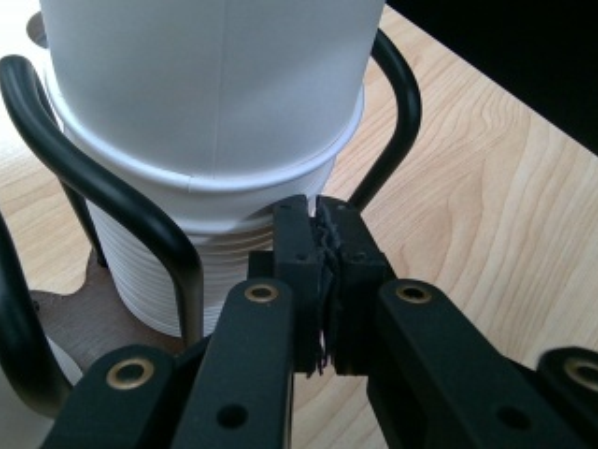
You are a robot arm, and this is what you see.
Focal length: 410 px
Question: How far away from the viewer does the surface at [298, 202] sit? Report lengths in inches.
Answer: 3.5 inches

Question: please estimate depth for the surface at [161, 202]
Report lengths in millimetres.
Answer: 86 millimetres

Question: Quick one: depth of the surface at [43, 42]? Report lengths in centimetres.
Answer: 25.6 centimetres

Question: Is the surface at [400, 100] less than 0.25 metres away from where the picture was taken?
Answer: Yes

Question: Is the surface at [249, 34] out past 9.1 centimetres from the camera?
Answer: No

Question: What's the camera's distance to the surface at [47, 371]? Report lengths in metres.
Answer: 0.061 metres

